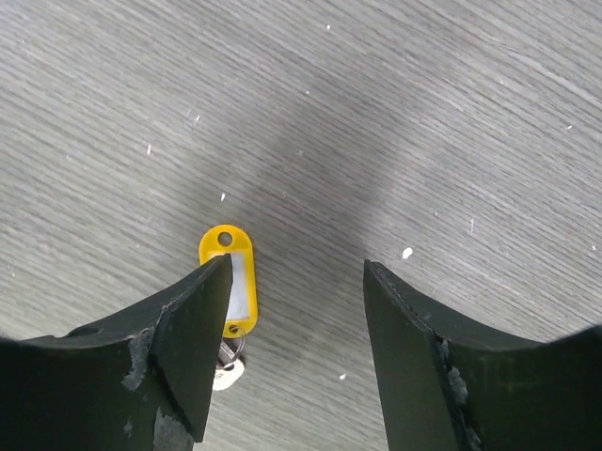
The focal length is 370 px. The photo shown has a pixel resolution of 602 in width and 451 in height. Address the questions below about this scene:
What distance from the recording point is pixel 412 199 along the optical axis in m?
0.15

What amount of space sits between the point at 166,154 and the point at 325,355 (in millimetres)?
108

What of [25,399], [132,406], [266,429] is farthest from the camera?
[266,429]

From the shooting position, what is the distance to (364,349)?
0.531 feet

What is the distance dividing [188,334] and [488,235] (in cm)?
12.7

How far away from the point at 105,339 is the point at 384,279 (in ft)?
0.27

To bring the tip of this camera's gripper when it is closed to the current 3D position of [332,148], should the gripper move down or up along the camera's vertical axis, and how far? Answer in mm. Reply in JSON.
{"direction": "up", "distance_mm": 49}

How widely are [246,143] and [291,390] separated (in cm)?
10.9

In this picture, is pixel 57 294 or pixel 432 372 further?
pixel 57 294

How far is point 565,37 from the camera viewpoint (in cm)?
14.6

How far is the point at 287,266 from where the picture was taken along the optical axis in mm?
155

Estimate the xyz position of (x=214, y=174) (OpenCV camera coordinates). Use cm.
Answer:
(-3.5, -2.1, 14.9)

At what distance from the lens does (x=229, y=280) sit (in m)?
0.15

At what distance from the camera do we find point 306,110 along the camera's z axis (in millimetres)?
147

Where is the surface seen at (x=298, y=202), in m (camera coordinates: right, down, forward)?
(-0.002, -0.009, 0.152)

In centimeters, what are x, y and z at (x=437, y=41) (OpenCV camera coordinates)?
(5.4, -7.2, 14.4)

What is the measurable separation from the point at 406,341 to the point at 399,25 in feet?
0.39

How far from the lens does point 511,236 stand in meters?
0.16

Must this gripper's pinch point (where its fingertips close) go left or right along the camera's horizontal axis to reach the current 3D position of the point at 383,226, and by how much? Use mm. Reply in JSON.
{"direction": "right", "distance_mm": 37}

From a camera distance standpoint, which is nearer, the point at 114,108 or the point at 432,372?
the point at 432,372

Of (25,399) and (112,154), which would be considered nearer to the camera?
(25,399)

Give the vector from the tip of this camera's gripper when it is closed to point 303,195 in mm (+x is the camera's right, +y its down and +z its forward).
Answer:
(3, -30, 2)

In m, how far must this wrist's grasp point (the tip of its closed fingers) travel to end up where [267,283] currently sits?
0.01

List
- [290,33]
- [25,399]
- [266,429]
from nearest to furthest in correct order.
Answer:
[25,399]
[290,33]
[266,429]

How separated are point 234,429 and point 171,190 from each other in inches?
4.36

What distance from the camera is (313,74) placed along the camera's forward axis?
14.5cm

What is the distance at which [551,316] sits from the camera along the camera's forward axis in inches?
6.39
